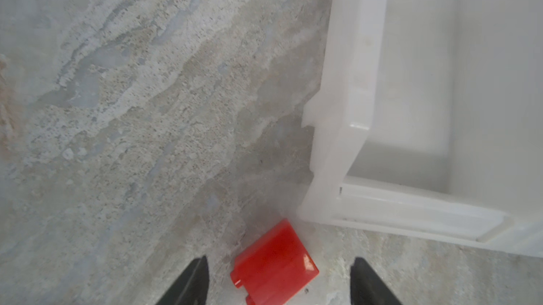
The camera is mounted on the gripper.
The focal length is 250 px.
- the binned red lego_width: 3.8 cm
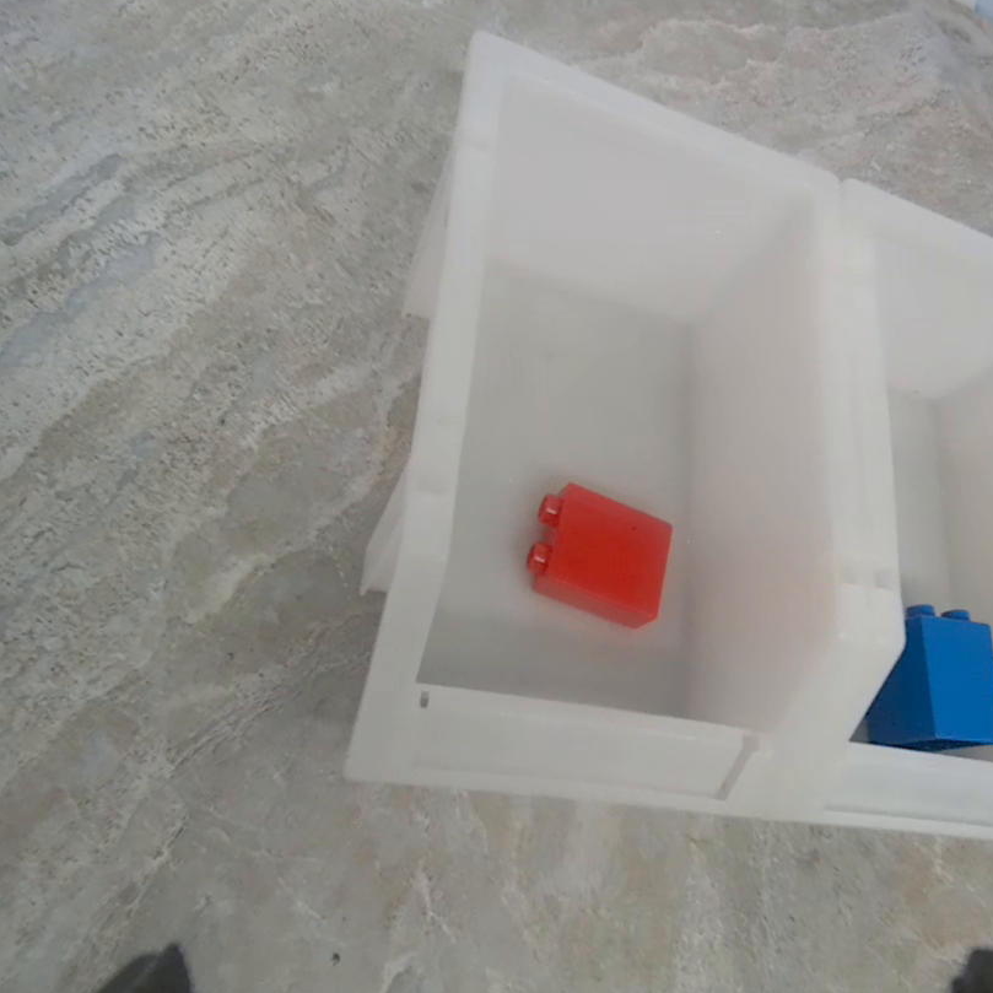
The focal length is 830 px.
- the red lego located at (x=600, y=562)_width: 3.9 cm
